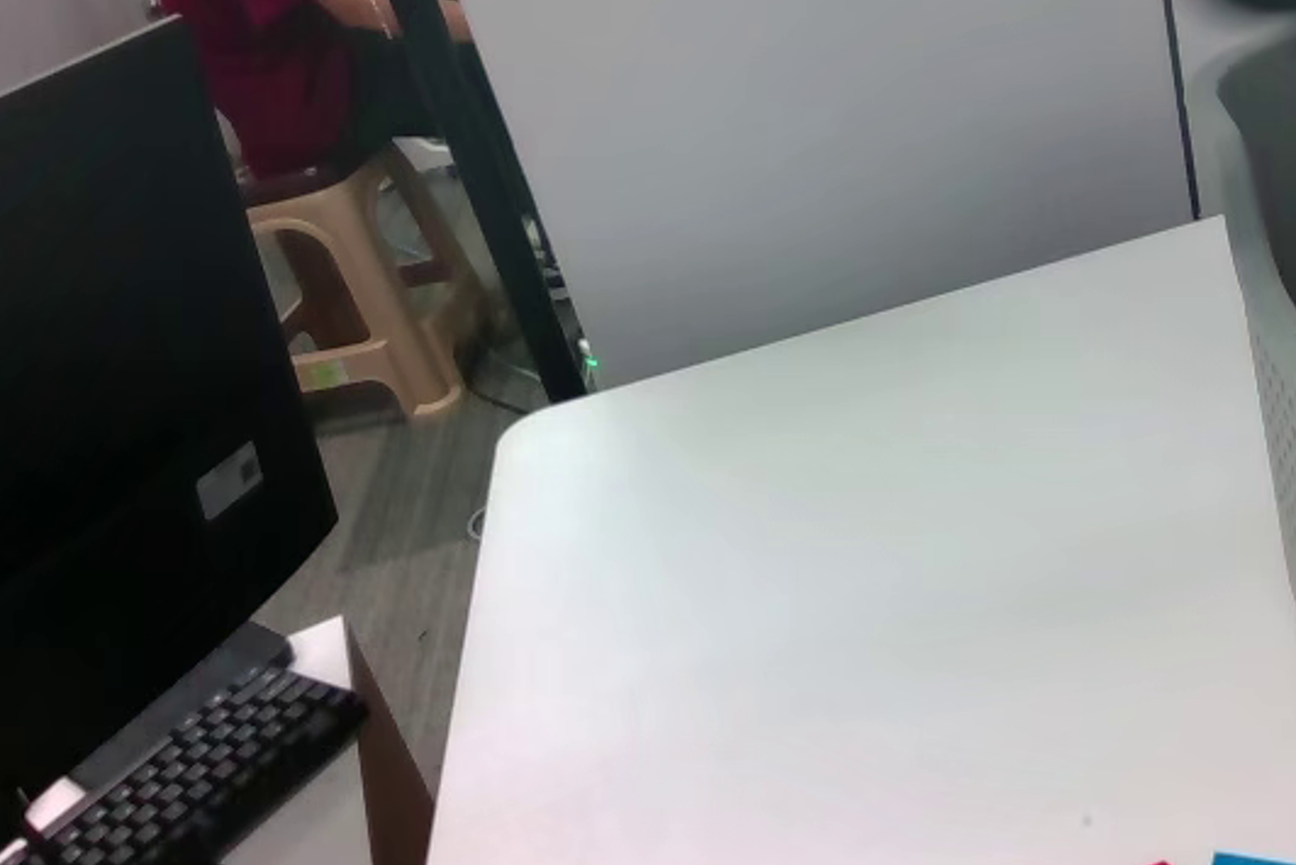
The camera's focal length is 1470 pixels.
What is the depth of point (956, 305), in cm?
78.0
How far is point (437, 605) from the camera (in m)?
1.985
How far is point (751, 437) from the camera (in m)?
0.721
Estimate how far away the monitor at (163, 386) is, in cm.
83.6
